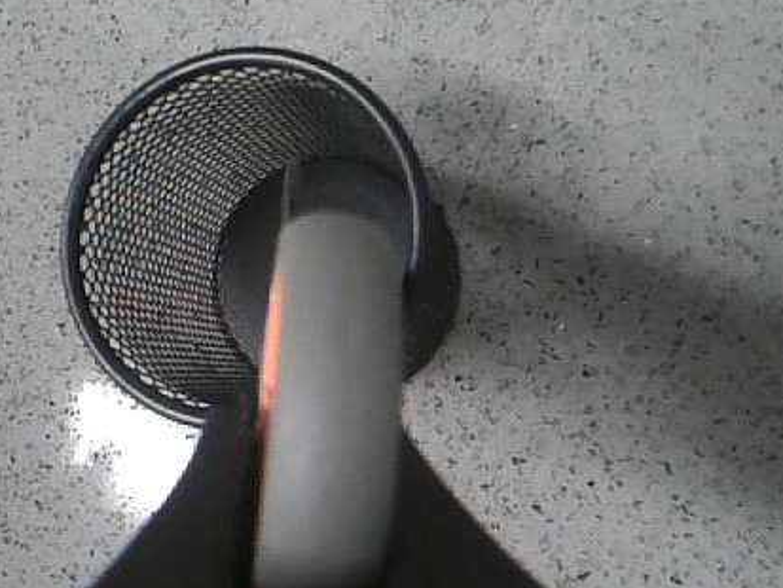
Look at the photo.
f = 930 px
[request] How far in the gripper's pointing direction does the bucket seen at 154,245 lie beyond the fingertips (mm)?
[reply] around 143mm
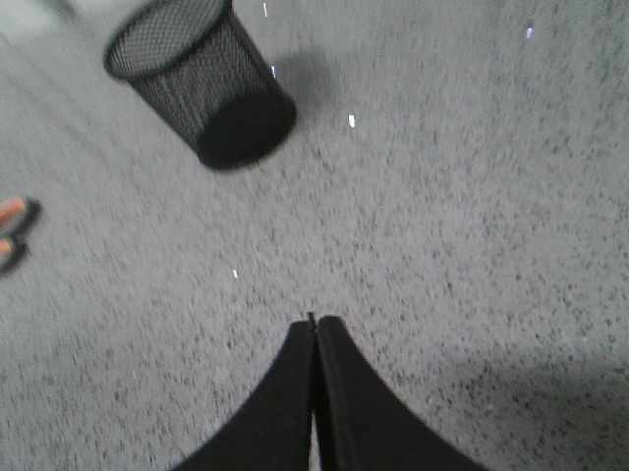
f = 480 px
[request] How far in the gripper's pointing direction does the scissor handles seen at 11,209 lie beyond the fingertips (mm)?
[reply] around 298mm
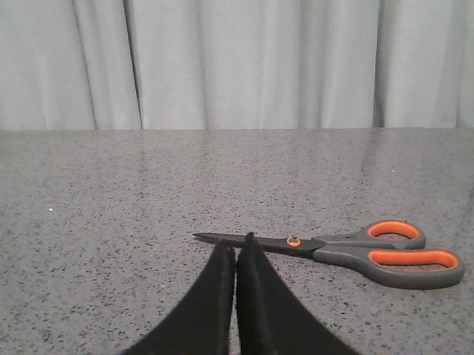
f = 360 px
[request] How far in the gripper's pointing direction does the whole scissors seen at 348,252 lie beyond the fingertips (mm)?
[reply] around 134mm
